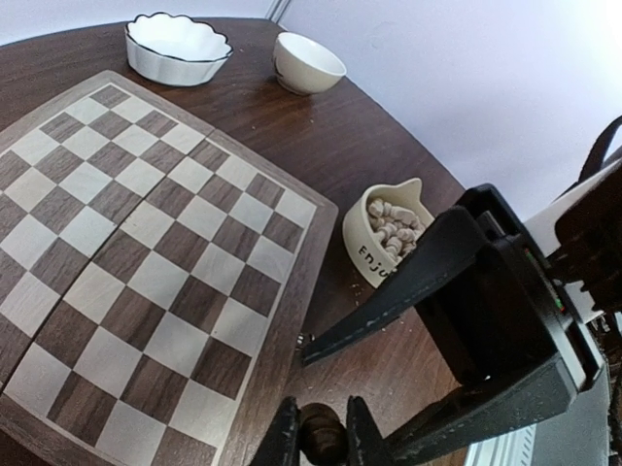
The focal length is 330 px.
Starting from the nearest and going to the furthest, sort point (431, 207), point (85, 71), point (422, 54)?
1. point (85, 71)
2. point (431, 207)
3. point (422, 54)

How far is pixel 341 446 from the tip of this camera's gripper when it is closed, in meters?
0.03

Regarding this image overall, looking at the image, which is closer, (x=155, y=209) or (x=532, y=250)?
(x=532, y=250)

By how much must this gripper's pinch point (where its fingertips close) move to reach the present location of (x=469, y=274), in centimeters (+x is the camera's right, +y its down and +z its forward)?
(6.0, -4.0, 3.2)

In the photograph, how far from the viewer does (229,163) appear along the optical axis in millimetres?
273

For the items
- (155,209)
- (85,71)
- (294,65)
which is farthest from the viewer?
(294,65)

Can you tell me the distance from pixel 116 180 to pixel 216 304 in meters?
0.12

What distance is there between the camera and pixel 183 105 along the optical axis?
32.1 cm

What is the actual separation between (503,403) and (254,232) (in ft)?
0.67

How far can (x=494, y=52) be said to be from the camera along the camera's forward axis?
1.609 ft

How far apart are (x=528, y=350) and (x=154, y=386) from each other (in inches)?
7.08

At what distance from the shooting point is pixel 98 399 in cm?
13.0

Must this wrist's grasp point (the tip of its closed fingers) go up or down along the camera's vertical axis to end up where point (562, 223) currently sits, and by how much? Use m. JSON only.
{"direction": "up", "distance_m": 0.059}

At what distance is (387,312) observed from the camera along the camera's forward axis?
0.345 feet

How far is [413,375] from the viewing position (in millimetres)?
283

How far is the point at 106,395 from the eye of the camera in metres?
0.13

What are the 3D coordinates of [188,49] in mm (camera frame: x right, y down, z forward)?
(-182, -265, 372)

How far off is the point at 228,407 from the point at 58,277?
127 millimetres

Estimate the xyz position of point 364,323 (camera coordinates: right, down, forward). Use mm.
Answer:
(15, 27, 104)

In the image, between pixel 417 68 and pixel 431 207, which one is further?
pixel 417 68

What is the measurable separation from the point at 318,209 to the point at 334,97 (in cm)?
31.5

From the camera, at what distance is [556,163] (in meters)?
0.52

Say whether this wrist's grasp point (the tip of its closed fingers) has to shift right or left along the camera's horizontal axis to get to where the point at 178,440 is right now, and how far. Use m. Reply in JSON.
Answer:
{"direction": "left", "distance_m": 0.077}

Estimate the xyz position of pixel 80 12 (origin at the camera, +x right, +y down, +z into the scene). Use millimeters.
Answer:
(-345, -331, 300)

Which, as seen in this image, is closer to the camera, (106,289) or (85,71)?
(106,289)

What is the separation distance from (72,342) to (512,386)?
0.672 feet

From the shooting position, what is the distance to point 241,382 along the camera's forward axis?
17.9 centimetres
